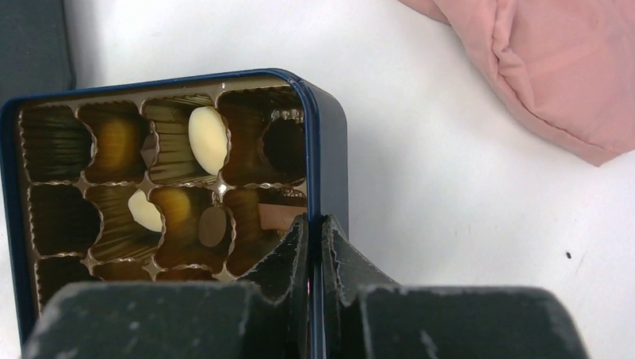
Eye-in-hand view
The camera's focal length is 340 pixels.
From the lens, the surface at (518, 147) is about 0.266m away.
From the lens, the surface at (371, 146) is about 0.268m away.
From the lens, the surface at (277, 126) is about 0.189m away.
